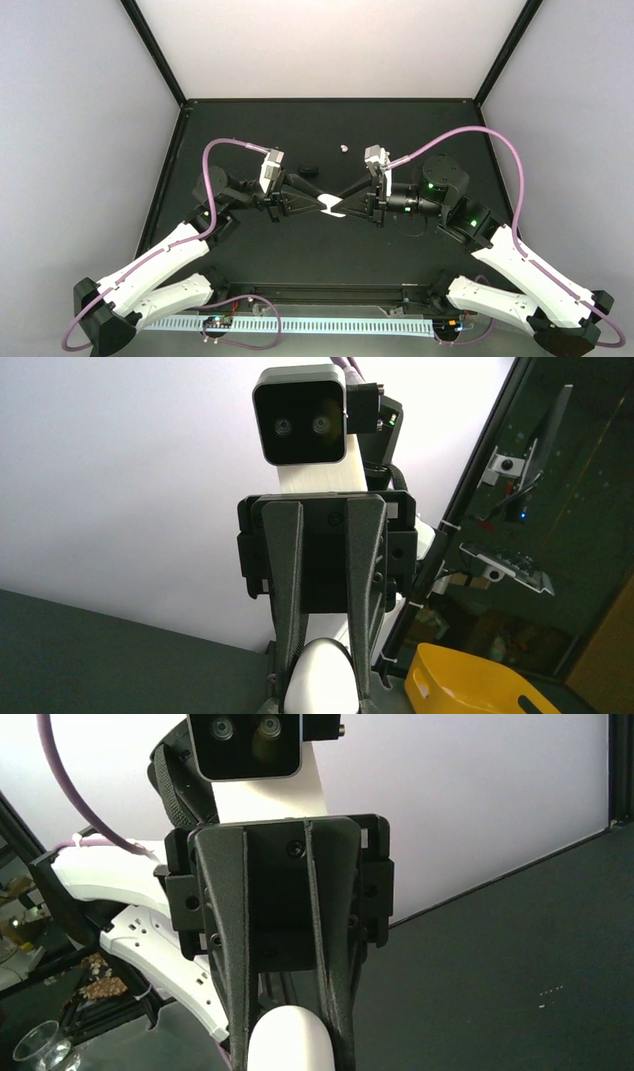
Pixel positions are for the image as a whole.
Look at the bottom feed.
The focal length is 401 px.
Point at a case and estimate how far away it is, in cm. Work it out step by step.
Pixel: (292, 1063)
Edges: (246, 1064), (333, 1064)
Apparent span = 333 - 246 = 87 px
Physical span ≈ 2.3 cm
Distance from the camera = focal length × physical span / apparent span = 401 × 2.3 / 87 = 10.6 cm
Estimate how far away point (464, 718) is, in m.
0.66
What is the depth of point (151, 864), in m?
0.34
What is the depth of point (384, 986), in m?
0.64
